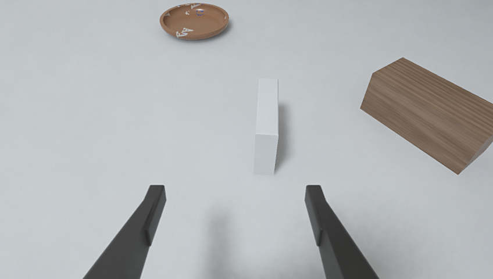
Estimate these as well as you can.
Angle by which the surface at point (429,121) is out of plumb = 0°
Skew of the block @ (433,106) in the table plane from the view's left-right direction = 54°
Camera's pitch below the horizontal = 47°
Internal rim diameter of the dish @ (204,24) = 7.9 centimetres
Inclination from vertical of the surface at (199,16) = 89°
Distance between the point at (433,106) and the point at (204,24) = 28.9 centimetres
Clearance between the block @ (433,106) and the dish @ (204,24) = 19.2 centimetres
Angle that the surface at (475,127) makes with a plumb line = 90°
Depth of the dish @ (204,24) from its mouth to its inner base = 1.0 centimetres
